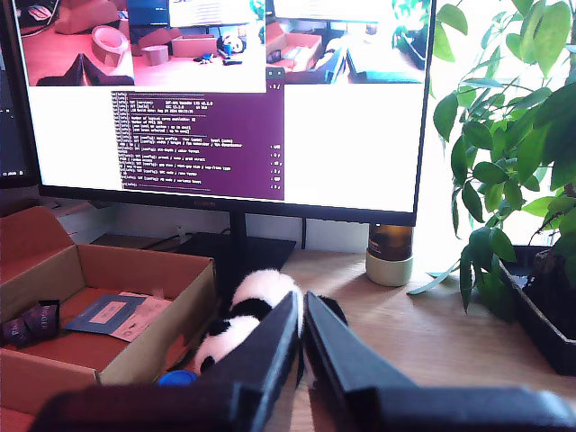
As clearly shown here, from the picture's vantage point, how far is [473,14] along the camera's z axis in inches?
22.63

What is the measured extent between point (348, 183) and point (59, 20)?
18.03 inches

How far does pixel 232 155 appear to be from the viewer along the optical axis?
569 mm

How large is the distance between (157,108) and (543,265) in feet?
1.729

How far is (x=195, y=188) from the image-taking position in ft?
1.974

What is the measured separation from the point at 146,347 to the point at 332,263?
1.176 feet

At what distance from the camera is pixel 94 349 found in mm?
464

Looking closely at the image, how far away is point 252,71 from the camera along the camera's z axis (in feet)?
1.720

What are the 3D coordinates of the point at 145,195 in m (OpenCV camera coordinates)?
(-0.226, -0.031, 0.626)

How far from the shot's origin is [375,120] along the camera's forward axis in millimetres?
505

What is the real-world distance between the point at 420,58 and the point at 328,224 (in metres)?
0.295

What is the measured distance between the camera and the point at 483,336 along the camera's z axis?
0.483 metres

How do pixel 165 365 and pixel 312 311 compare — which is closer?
pixel 312 311

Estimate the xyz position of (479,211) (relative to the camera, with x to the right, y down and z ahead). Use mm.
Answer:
(248, -7, 550)

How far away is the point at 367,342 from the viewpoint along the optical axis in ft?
1.568

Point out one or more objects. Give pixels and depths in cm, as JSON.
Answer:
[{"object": "toy panda", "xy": [247, 316], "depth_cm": 41.8}]

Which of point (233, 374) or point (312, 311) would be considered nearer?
point (233, 374)
